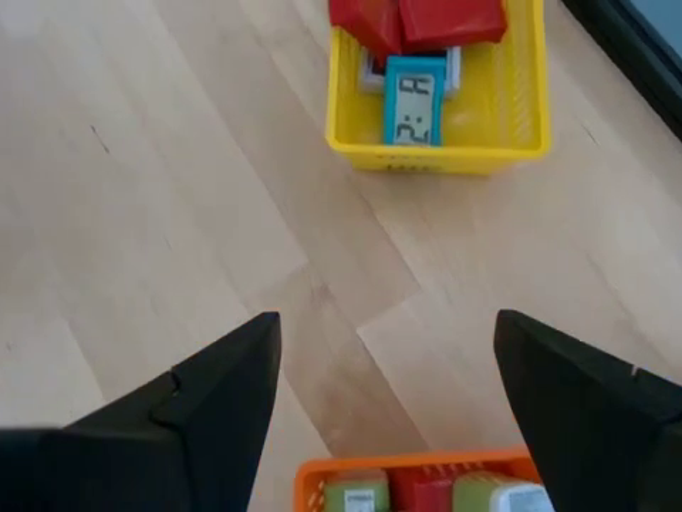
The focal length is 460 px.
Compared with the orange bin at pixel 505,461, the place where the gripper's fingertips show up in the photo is higher.
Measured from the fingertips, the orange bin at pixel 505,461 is 13.7 cm away.
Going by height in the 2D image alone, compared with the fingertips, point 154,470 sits lower.
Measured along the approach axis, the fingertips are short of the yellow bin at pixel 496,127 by 20.0 cm.
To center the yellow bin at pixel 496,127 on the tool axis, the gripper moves 7.9 cm right and 2.9 cm up.
